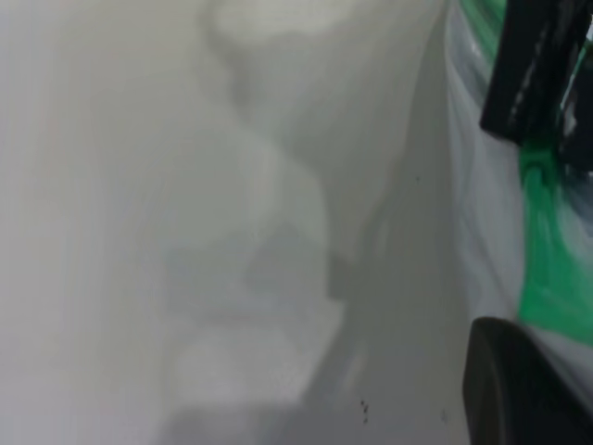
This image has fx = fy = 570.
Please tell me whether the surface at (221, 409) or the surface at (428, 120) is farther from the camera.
surface at (428, 120)
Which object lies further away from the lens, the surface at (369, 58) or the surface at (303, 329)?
surface at (369, 58)
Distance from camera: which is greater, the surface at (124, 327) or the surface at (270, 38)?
surface at (270, 38)
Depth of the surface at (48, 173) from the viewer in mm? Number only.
234
